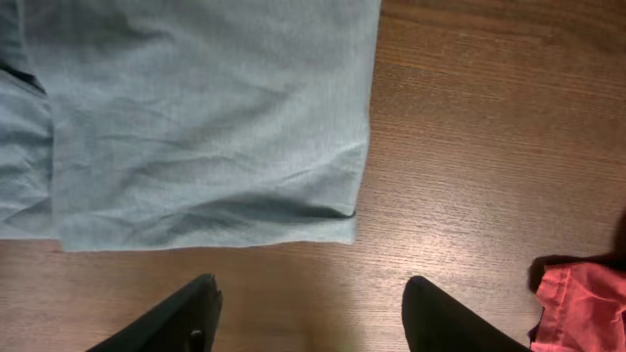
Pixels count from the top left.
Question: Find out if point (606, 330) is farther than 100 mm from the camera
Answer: yes

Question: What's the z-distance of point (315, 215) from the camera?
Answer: I'd say 242 mm.

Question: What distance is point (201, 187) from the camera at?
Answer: Around 231 mm.

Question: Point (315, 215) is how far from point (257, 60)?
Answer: ~118 mm

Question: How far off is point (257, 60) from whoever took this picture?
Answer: It's roughly 207 mm from the lens.

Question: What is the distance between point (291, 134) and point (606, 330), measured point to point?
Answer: Best guess: 285 mm.

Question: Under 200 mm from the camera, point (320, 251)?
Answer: no

